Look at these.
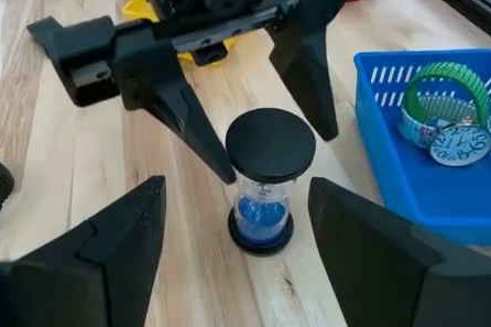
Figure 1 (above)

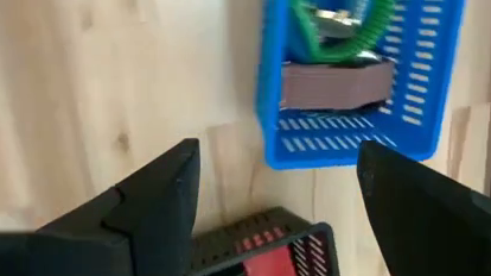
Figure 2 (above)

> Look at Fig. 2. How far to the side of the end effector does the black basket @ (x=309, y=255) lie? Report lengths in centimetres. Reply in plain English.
Looks like 3.3 cm to the right.
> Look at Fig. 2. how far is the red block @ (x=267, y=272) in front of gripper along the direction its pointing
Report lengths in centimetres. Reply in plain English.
The red block @ (x=267, y=272) is 10.9 cm ahead.
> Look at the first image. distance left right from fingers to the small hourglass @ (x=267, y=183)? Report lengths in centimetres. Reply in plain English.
Roughly 2.0 cm to the right.
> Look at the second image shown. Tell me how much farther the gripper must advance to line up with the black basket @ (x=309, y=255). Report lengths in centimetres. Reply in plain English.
About 10.6 cm, forward only.
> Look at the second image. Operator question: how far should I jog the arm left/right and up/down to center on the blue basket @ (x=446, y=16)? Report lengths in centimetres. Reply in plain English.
Move 10.5 cm to the right and 1.9 cm up to align with the blue basket @ (x=446, y=16).
